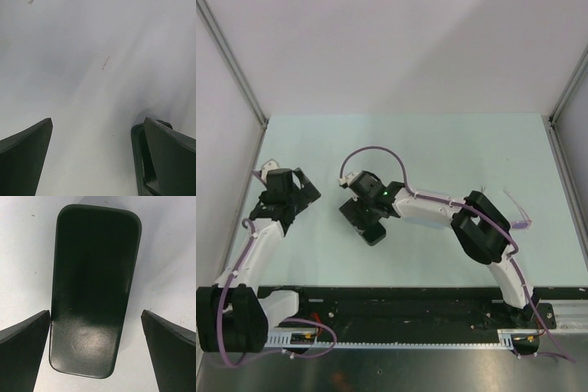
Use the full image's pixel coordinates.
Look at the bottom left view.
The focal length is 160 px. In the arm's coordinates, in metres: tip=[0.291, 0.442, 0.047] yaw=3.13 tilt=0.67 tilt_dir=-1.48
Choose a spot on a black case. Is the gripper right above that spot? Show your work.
Black case: at (95, 277)
Where the gripper would land: (95, 312)
Offset right in the image ≈ 0.001 m
Offset up in the image ≈ 0.033 m
Image right, in the arm's axes = (cos(yaw), sin(yaw)) = (cos(3.13), sin(3.13)) = (-1.000, 0.012)
Image up, in the arm's axes = (-sin(yaw), cos(yaw)) = (-0.012, -1.000)
Move = offset right * image right + offset up * image up = 0.001 * (-1.000, 0.012) + 0.033 * (-0.012, -1.000) = (-0.001, -0.033) m
New position = tip + move = (0.291, 0.442) + (-0.001, -0.033) = (0.290, 0.409) m
Length of the move = sqrt((-0.001)^2 + (-0.033)^2) = 0.033 m
Lined up (within 0.02 m)? 0.033 >= 0.02, so no
